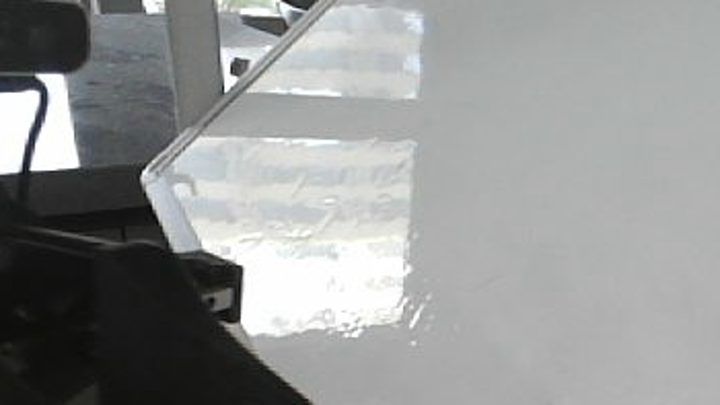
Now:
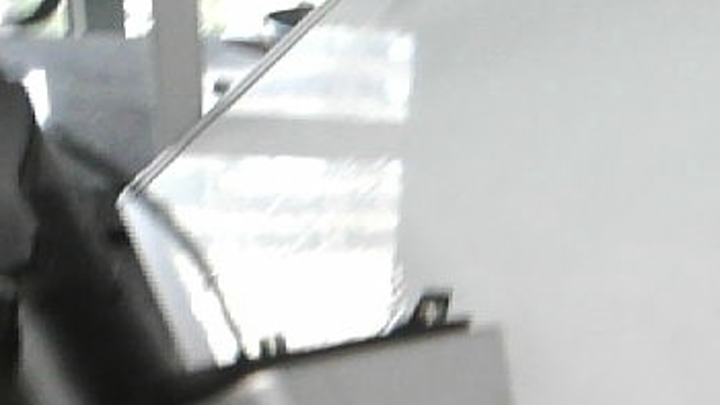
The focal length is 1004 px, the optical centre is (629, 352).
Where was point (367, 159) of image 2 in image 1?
[389, 139]
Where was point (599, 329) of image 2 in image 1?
[626, 317]
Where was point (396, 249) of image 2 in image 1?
[416, 233]
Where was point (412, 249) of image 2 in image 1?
[433, 234]
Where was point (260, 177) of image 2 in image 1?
[278, 160]
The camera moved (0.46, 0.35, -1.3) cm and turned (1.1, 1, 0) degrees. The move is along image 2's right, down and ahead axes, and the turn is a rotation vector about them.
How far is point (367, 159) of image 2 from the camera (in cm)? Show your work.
In image 1: (389, 139)
Lens distortion: small
With the camera's turn undone = (389, 139) rotated by (-1.1, -1, 0) degrees = (371, 158)
Parallax in x = 371 - 367 = 4 px, too small to triangulate
Depth by eye ~ 66.4 cm
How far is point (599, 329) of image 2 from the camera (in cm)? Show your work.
In image 1: (626, 317)
Lens distortion: small
With the camera's turn undone = (626, 317) rotated by (-1.1, -1, 0) degrees = (608, 336)
Parallax in x = 608 - 599 = 9 px, too small to triangulate
Depth by eye ~ 44.6 cm
